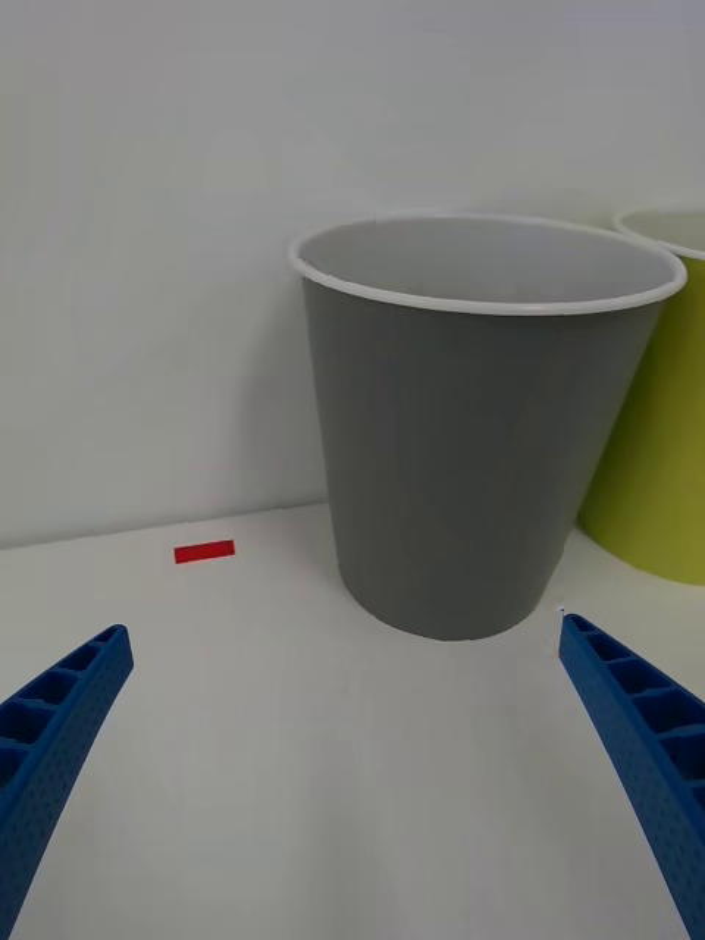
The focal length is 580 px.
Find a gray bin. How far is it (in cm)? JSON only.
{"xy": [467, 456], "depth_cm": 28.7}
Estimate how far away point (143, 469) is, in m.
0.448
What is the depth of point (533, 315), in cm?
23.2
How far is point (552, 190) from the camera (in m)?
0.412
